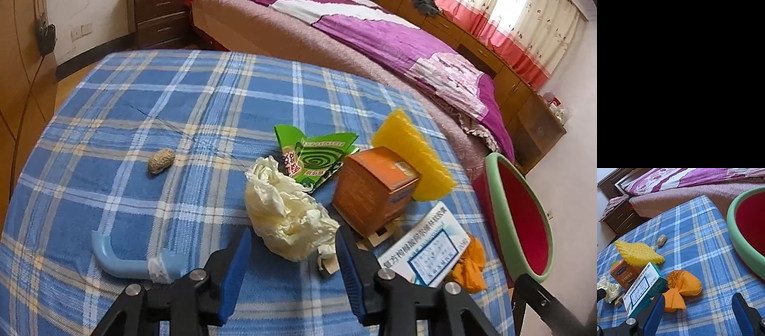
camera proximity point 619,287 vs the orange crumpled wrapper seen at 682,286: orange crumpled wrapper seen at 682,286
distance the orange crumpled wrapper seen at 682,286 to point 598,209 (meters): 2.075
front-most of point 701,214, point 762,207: point 762,207
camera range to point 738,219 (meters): 0.212
